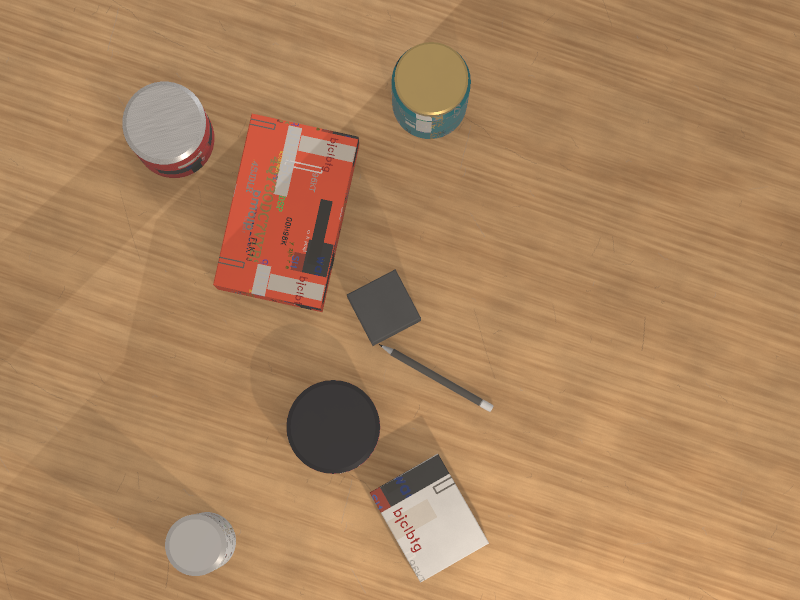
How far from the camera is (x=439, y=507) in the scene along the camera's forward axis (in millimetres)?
2234

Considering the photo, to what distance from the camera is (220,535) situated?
6.978ft

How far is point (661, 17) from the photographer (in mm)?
2293

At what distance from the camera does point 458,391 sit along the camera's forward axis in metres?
2.262

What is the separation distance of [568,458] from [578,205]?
0.234m

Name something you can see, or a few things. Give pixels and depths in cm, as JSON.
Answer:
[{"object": "pen", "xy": [438, 378], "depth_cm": 226.3}]

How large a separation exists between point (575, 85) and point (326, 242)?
0.281 metres

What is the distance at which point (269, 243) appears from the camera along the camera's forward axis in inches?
87.43

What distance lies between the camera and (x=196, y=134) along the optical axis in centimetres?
217.5

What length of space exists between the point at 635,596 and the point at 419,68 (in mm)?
525

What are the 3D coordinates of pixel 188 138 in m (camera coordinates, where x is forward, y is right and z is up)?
(2.175, -0.187, 0.143)

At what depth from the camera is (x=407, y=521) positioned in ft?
7.327

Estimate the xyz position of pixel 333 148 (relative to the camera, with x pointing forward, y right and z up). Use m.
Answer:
(2.227, -0.060, 0.137)

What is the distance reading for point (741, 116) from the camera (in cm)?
228.7

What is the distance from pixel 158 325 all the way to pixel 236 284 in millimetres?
101
